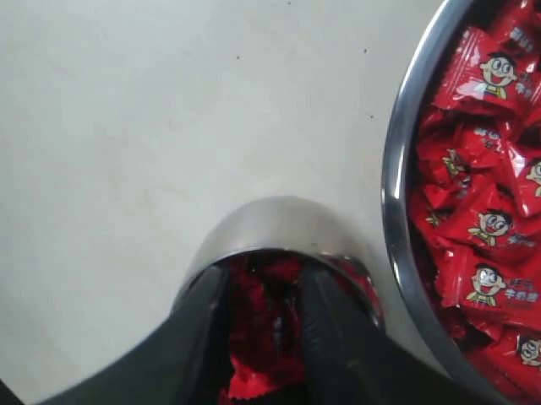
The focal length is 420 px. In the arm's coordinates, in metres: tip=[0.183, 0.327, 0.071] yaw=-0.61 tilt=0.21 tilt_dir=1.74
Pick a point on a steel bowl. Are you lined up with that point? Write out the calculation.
Steel bowl: pixel (455, 13)
Where the gripper would land: (290, 219)
Gap right in the image ≈ 0.057 m
Gap up in the image ≈ 0.085 m
Image right, in the arm's axes = (cos(yaw), sin(yaw)) = (cos(-0.61), sin(-0.61)) = (0.820, -0.573)
Image up, in the arm's axes = (-sin(yaw), cos(yaw)) = (0.573, 0.820)
Move = gap right × image right + gap up × image up = 0.057 × (0.820, -0.573) + 0.085 × (0.573, 0.820) = (0.095, 0.037) m
New position = tip + move = (0.183, 0.327) + (0.095, 0.037) = (0.278, 0.364) m
Length of the move = √(0.095² + 0.037²) = 0.102 m
Lined up (within 0.02 m)? 0.102 ≥ 0.02, so no
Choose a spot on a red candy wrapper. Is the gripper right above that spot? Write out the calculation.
Red candy wrapper: pixel (485, 80)
Where the gripper would land: (290, 219)
Gap right in the image ≈ 0.071 m
Gap up in the image ≈ 0.063 m
Image right, in the arm's axes = (cos(yaw), sin(yaw)) = (cos(-0.61), sin(-0.61)) = (0.820, -0.573)
Image up, in the arm's axes = (-sin(yaw), cos(yaw)) = (0.573, 0.820)
Move = gap right × image right + gap up × image up = 0.071 × (0.820, -0.573) + 0.063 × (0.573, 0.820) = (0.094, 0.011) m
New position = tip + move = (0.183, 0.327) + (0.094, 0.011) = (0.277, 0.338) m
Length of the move = √(0.094² + 0.011²) = 0.095 m
Lined up (within 0.02 m)? 0.095 ≥ 0.02, so no
